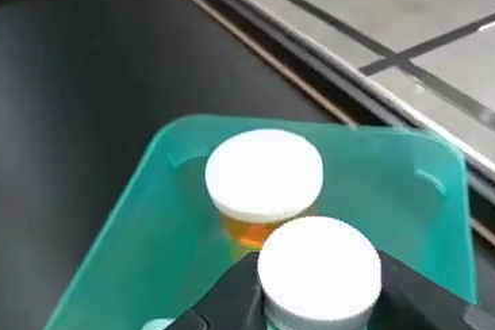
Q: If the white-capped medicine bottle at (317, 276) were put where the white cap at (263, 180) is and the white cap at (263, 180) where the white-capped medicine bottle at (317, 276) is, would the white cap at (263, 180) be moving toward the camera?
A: yes
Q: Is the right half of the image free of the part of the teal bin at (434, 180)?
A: no
